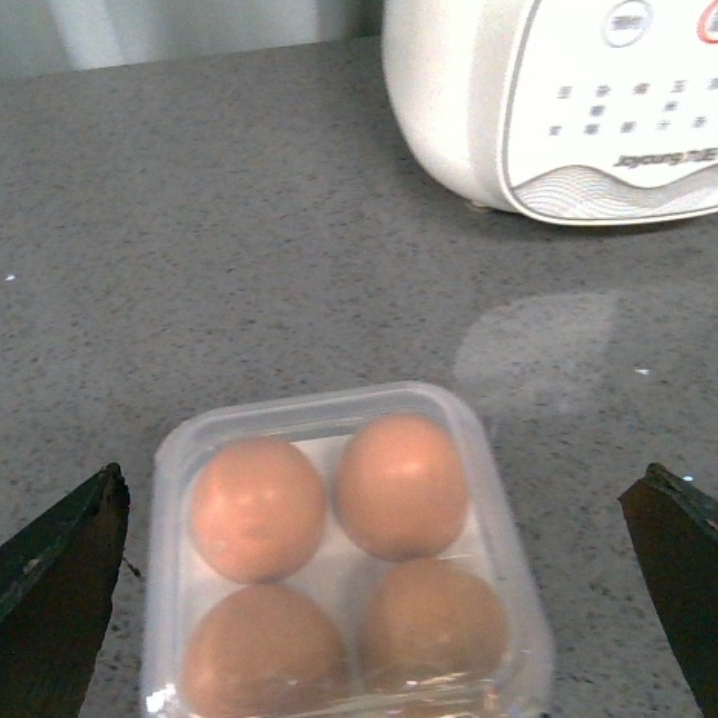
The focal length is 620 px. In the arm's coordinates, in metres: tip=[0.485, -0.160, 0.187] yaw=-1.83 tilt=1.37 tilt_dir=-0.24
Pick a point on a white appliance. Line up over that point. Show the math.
White appliance: at (558, 100)
Spot straight below the gripper: (374, 654)
Gap right in the picture ≈ 0.086 m
Gap up in the picture ≈ 0.191 m
Picture right, in the arm's axes = (cos(yaw), sin(yaw)) = (cos(-1.83), sin(-1.83)) = (-0.256, -0.967)
Picture up, in the arm's axes = (-sin(yaw), cos(yaw)) = (0.967, -0.256)
Move = gap right · picture right + gap up · picture up = 0.086 · (-0.256, -0.967) + 0.191 · (0.967, -0.256) = (0.163, -0.132) m
Target = tip + move = (0.485, -0.160) + (0.163, -0.132) = (0.648, -0.292) m
Distance to move = √(0.163² + (-0.132)²) = 0.210 m
Lined up before moving (within 0.02 m)? 0.210 ≥ 0.02, so no
